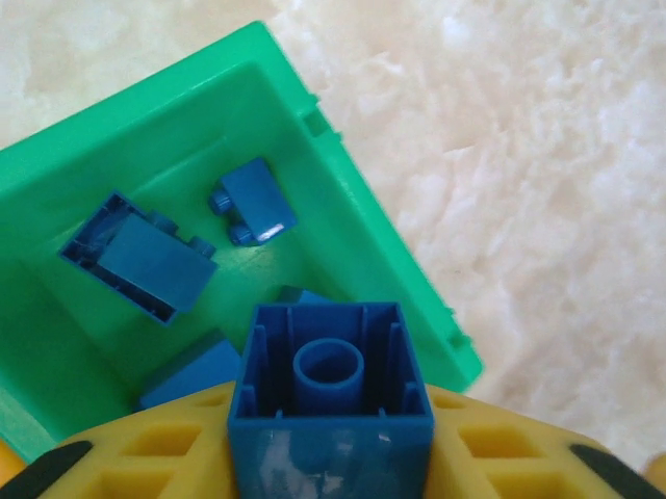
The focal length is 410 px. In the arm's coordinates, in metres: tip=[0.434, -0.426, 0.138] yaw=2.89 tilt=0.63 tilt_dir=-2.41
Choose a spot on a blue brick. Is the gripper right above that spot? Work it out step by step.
Blue brick: pixel (331, 374)
Where the gripper would land: (329, 402)
Offset right in the image ≈ -0.002 m
Offset up in the image ≈ 0.009 m
Image right, in the arm's axes = (cos(yaw), sin(yaw)) = (cos(2.89), sin(2.89)) = (-0.969, 0.249)
Image up, in the arm's axes = (-sin(yaw), cos(yaw)) = (-0.249, -0.969)
Move = offset right × image right + offset up × image up = -0.002 × (-0.969, 0.249) + 0.009 × (-0.249, -0.969) = (0.000, -0.009) m
New position = tip + move = (0.434, -0.426) + (0.000, -0.009) = (0.434, -0.435) m
Distance to move = √(0.000² + (-0.009)²) = 0.009 m
Lined up (within 0.02 m)? 0.009 < 0.02, so yes
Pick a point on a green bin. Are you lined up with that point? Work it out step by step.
Green bin: pixel (338, 187)
Where the gripper would land: (329, 402)
Offset right in the image ≈ 0.016 m
Offset up in the image ≈ 0.058 m
Image right, in the arm's axes = (cos(yaw), sin(yaw)) = (cos(2.89), sin(2.89)) = (-0.969, 0.249)
Image up, in the arm's axes = (-sin(yaw), cos(yaw)) = (-0.249, -0.969)
Move = offset right × image right + offset up × image up = 0.016 × (-0.969, 0.249) + 0.058 × (-0.249, -0.969) = (-0.030, -0.052) m
New position = tip + move = (0.434, -0.426) + (-0.030, -0.052) = (0.404, -0.478) m
Distance to move = √((-0.030)² + (-0.052)²) = 0.060 m
Lined up (within 0.02 m)? 0.060 ≥ 0.02, so no
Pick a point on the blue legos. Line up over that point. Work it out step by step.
Blue legos: pixel (141, 255)
Where the gripper would land: (329, 402)
Offset right in the image ≈ -0.043 m
Offset up in the image ≈ 0.035 m
Image right, in the arm's axes = (cos(yaw), sin(yaw)) = (cos(2.89), sin(2.89)) = (-0.969, 0.249)
Image up, in the arm's axes = (-sin(yaw), cos(yaw)) = (-0.249, -0.969)
Move = offset right × image right + offset up × image up = -0.043 × (-0.969, 0.249) + 0.035 × (-0.249, -0.969) = (0.033, -0.045) m
New position = tip + move = (0.434, -0.426) + (0.033, -0.045) = (0.467, -0.471) m
Distance to move = √(0.033² + (-0.045)²) = 0.056 m
Lined up already (within 0.02 m)? 0.056 ≥ 0.02, so no
